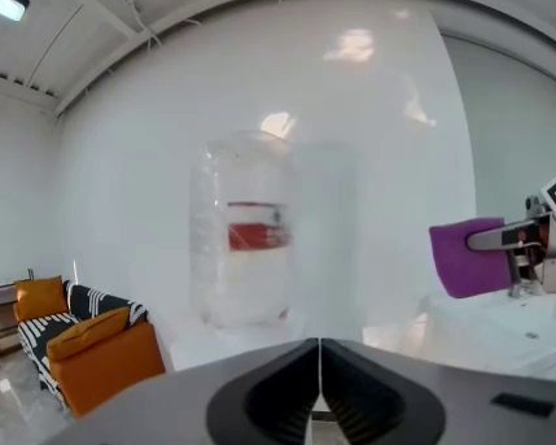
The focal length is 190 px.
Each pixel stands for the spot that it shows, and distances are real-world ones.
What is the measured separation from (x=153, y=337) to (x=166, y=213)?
83.3 cm

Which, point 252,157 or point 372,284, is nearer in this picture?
point 252,157

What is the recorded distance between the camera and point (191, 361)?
15.42 inches

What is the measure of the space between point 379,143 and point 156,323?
65.90 inches

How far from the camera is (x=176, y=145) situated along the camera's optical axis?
44.41 inches

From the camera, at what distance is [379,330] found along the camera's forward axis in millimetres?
724

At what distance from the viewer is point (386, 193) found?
0.755 meters

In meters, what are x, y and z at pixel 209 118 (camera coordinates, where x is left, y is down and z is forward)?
(0.401, -0.585, 1.065)

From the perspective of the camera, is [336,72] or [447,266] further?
[336,72]

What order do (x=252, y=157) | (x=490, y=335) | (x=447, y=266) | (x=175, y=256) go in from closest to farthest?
(x=447, y=266)
(x=252, y=157)
(x=490, y=335)
(x=175, y=256)

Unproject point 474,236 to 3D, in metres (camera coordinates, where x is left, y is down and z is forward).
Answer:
(-0.279, 0.013, 0.192)

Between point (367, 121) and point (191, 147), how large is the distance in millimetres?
940

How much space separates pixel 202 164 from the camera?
43.8 cm

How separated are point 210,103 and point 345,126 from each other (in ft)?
2.566

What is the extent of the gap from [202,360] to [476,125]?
1.616 metres

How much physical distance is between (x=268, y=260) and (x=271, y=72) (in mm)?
1056

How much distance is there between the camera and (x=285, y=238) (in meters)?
0.465

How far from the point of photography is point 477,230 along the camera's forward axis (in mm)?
194

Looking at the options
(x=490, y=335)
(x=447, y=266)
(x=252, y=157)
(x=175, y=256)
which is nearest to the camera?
(x=447, y=266)

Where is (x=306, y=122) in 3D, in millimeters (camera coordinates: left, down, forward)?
(-121, -479, 886)

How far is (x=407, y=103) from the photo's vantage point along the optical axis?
738mm

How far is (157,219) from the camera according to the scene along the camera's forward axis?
1146 mm

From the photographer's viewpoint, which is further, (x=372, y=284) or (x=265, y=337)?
(x=372, y=284)
